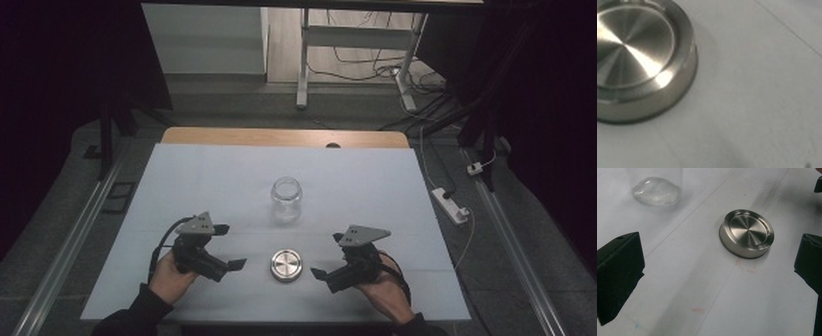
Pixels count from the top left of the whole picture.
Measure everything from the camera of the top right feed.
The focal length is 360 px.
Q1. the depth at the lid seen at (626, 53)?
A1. 17.4 centimeters

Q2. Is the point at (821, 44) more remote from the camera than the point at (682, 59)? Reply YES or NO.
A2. YES

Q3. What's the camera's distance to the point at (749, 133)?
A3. 17.2 centimeters

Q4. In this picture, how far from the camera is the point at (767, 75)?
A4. 18.9 centimeters

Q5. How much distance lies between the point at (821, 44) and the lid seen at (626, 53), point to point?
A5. 10.4 centimeters

